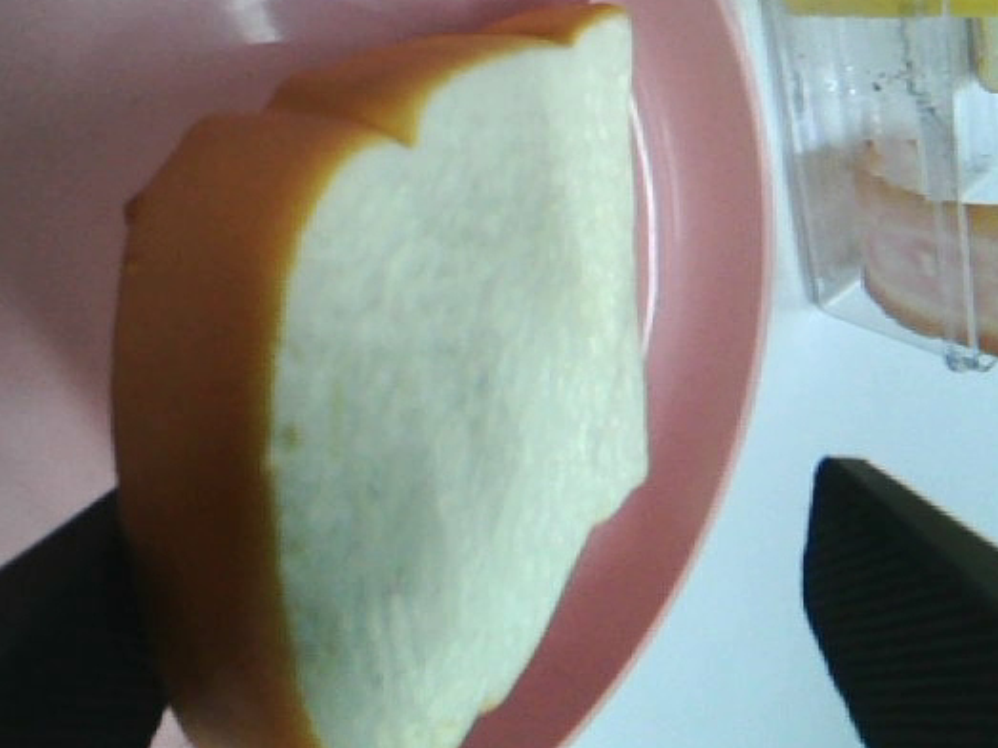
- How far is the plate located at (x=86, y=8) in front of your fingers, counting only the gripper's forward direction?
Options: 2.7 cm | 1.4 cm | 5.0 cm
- 5.0 cm
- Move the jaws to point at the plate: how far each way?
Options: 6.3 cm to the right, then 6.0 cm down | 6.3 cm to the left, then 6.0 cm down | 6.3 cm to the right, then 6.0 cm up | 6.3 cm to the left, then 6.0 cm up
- 6.3 cm to the left, then 6.0 cm up
